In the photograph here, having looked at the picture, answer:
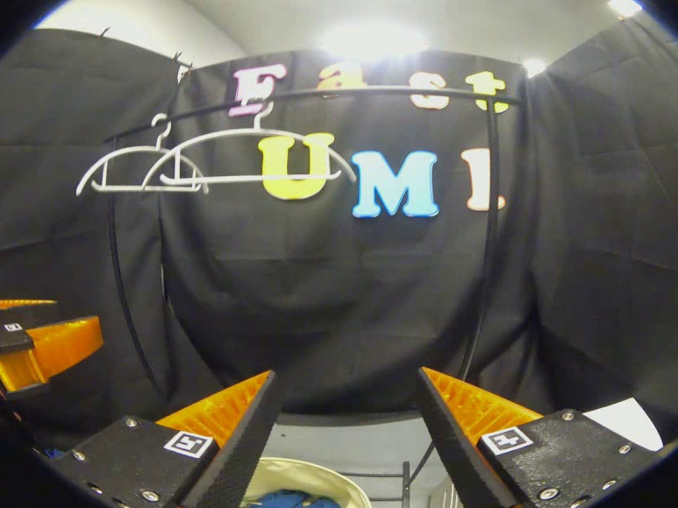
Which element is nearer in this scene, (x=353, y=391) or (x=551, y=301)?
(x=551, y=301)

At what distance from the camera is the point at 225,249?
1.07m

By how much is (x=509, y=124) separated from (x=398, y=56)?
60.4 centimetres

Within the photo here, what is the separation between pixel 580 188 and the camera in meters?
0.64

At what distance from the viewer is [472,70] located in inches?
35.89

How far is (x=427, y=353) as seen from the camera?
3.389 feet

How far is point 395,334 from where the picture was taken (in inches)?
40.98

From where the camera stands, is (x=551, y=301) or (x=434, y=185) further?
(x=434, y=185)

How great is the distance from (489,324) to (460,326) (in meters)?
0.14

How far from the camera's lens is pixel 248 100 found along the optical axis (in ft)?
1.31

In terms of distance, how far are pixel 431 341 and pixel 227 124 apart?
1.34 m

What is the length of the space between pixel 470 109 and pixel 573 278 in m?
0.86

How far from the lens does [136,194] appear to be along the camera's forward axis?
0.88 m

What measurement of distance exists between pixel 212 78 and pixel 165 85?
0.25m

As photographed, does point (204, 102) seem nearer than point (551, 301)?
No

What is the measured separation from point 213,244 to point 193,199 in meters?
0.24

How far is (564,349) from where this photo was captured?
64.4cm

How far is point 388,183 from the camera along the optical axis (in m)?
1.02

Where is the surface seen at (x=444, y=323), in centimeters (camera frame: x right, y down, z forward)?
(41.5, 31.5, 102.4)

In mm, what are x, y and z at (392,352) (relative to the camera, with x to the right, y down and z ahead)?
(211, 448, 1043)

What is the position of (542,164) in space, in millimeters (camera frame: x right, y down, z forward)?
(804, -403, 842)
